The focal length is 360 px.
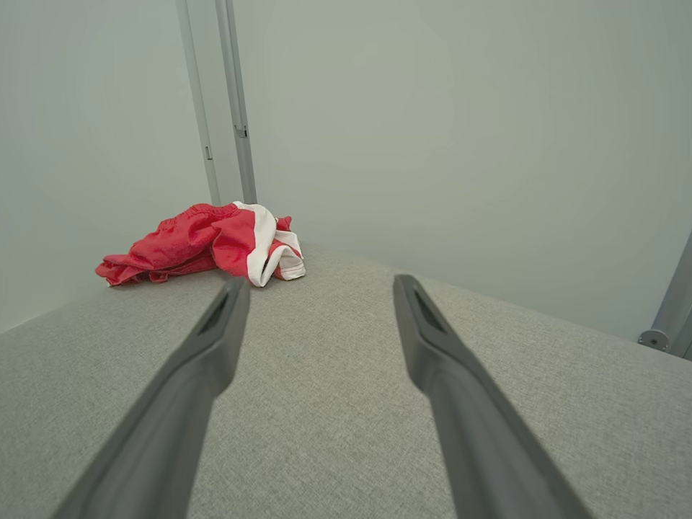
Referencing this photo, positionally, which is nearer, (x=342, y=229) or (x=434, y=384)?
(x=434, y=384)

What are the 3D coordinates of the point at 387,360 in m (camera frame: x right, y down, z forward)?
(0.035, 0.087, 0.309)

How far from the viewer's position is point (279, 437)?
241 mm

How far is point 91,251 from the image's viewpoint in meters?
0.78

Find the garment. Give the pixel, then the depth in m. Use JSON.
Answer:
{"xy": [208, 245], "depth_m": 0.451}

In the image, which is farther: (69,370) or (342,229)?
(342,229)

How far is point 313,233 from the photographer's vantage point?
97.8cm

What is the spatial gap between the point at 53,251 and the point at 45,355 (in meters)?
0.52

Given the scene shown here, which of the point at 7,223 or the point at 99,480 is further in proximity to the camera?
the point at 7,223

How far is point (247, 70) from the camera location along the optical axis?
3.022ft

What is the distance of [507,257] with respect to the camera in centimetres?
67.3

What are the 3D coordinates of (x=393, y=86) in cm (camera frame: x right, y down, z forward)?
(9.0, -33.2, 69.2)

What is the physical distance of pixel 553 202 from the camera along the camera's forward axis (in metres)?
0.60

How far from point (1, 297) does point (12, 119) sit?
14.39 inches

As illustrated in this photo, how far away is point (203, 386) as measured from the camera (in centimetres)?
7.4

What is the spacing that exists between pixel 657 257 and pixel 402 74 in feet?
1.64

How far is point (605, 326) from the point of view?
2.005ft

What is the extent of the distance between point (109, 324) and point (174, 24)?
78.0cm
